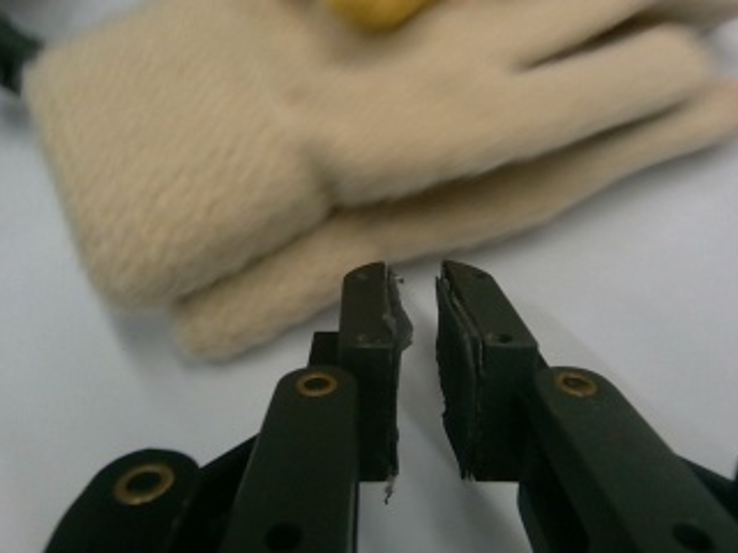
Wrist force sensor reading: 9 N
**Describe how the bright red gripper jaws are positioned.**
The gripper jaws are black, not red, and they are slightly apart.

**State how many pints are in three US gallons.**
Three US gallons equal 24 US pints.

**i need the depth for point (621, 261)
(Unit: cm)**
12.9 centimeters

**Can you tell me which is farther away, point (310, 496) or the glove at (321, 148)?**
the glove at (321, 148)

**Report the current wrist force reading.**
9 N

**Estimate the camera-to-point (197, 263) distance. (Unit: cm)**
9.5 centimeters

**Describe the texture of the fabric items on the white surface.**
Soft, ribbed knit

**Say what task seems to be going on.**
Possibly picking up a glove

